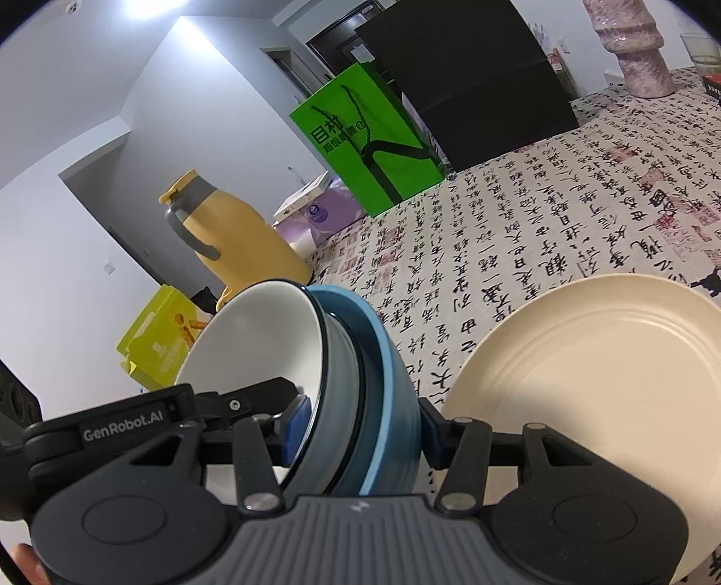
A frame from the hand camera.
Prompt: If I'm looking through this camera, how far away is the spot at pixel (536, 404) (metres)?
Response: 0.199 m

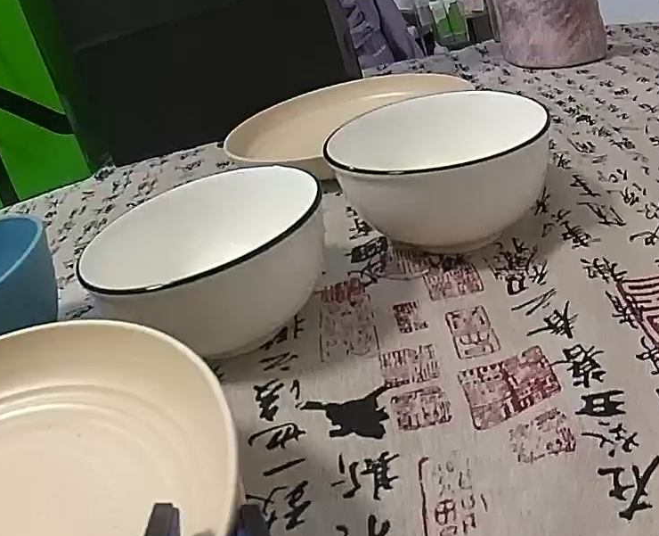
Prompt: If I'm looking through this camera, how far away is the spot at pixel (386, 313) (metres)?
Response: 0.306 m

